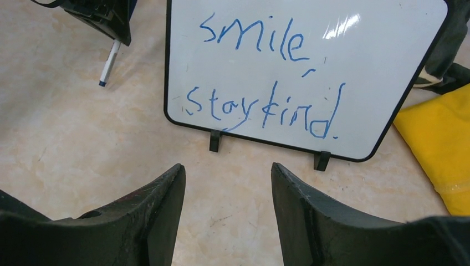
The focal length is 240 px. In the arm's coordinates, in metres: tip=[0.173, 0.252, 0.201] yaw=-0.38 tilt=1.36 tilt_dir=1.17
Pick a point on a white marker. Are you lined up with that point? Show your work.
White marker: at (116, 44)
Spot straight below the gripper: (218, 217)
Offset right in the picture ≈ -0.161 m
Offset up in the picture ≈ 0.233 m
Picture right, in the arm's axes = (cos(yaw), sin(yaw)) = (cos(-0.38), sin(-0.38)) = (0.929, -0.371)
Picture up, in the arm's axes = (-sin(yaw), cos(yaw)) = (0.371, 0.929)
Move = offset right · picture right + offset up · picture up = -0.161 · (0.929, -0.371) + 0.233 · (0.371, 0.929) = (-0.063, 0.276) m
New position = tip + move = (0.173, 0.252) + (-0.063, 0.276) = (0.110, 0.528) m
Distance to move = √((-0.063)² + 0.276²) = 0.283 m
Lined up (within 0.02 m)? 0.283 ≥ 0.02, so no
